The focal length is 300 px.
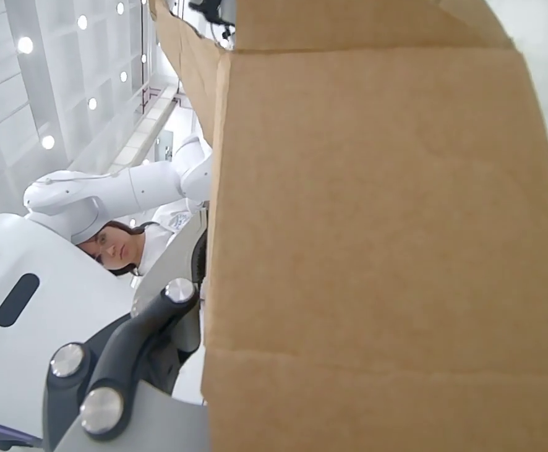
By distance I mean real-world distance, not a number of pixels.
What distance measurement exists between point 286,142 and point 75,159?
20.411ft

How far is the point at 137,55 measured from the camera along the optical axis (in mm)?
5949

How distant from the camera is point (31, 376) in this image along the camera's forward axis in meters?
0.29

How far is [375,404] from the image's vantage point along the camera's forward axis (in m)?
0.05

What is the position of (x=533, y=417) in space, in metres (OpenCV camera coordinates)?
(0.045, 0.033, 0.053)

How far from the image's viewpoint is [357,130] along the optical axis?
0.210ft

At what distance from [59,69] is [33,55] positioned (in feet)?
1.71

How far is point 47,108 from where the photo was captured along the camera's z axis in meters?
4.01

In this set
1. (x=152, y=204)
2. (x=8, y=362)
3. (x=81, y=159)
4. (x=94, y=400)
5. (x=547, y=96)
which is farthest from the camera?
(x=81, y=159)

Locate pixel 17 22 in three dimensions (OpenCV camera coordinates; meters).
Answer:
(-3.630, -2.912, 3.365)

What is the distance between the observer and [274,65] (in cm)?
6.8

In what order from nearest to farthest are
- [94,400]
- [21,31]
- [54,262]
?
[94,400] → [54,262] → [21,31]

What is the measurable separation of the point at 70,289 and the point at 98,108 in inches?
249.74

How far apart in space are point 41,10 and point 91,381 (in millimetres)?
5731

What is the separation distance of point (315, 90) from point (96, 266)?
449 millimetres

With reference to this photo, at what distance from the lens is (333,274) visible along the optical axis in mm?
59

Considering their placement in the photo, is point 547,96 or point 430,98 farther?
point 547,96

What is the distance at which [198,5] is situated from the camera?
21.4 centimetres

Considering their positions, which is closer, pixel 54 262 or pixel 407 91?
pixel 407 91

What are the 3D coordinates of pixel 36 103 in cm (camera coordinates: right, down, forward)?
(-371.4, -192.2, 395.0)

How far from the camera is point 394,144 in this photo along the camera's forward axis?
64 mm

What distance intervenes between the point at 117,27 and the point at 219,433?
7251 mm

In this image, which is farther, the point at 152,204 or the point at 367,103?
the point at 152,204
